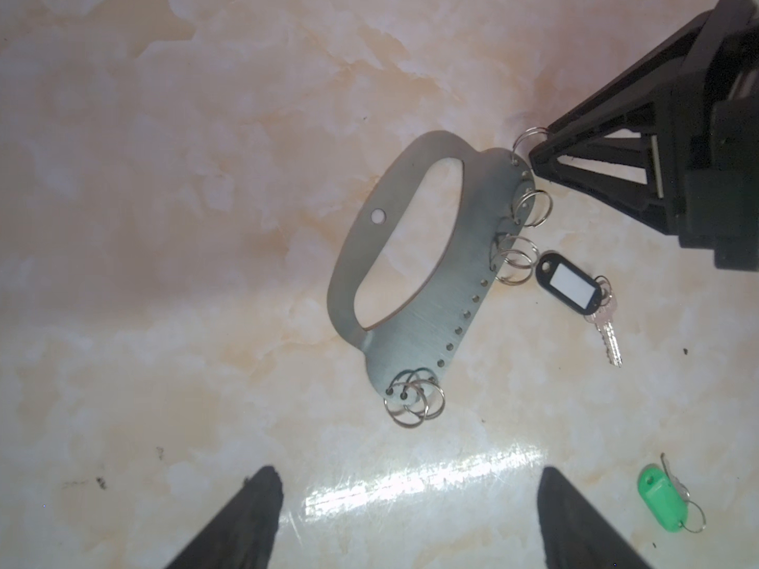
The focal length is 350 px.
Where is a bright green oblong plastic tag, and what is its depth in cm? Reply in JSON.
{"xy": [656, 490], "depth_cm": 23.7}
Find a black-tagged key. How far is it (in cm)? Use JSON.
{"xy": [562, 277], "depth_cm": 21.5}
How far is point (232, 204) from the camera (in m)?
0.172
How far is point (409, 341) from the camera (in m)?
0.195
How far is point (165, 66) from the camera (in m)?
0.164
